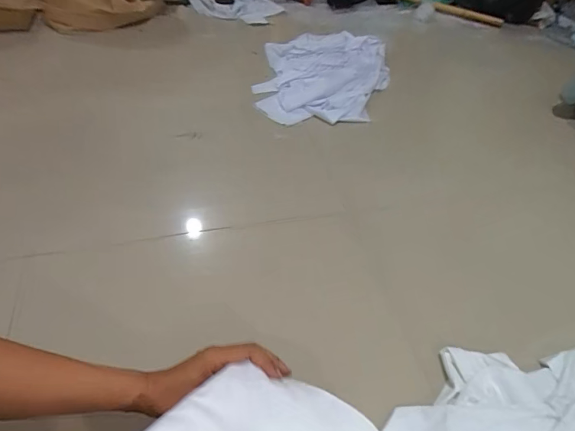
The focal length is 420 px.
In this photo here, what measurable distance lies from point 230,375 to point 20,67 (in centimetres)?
125.8

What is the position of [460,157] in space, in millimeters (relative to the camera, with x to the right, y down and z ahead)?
(528, -177, 1275)

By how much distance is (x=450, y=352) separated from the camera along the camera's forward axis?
0.647m

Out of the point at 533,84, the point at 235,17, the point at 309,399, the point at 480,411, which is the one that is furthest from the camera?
the point at 235,17

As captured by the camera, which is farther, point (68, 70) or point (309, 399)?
point (68, 70)

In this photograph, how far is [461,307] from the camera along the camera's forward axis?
4.371 feet

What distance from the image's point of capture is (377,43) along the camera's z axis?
1.315m

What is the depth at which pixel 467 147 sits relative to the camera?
1.270 metres

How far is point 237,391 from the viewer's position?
45.5 centimetres

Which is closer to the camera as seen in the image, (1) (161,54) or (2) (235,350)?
(2) (235,350)

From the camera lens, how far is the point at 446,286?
53.34 inches

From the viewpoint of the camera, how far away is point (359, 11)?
5.635 ft

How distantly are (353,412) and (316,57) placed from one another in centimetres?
105.3

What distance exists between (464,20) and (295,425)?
1.715 metres

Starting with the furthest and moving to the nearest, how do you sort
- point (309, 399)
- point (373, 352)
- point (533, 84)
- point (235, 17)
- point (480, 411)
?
point (235, 17) → point (533, 84) → point (373, 352) → point (480, 411) → point (309, 399)

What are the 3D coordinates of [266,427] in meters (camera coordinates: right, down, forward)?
(-0.021, 0.208, 0.423)

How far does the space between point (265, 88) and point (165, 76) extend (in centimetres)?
30.6

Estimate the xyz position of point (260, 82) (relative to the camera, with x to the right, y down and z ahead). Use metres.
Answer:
(-0.076, -0.386, 1.218)

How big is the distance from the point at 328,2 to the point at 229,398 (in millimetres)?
1612

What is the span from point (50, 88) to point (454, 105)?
1218mm

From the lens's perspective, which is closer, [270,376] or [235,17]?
[270,376]

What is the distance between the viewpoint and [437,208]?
4.247 feet

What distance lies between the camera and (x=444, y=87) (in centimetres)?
127.0
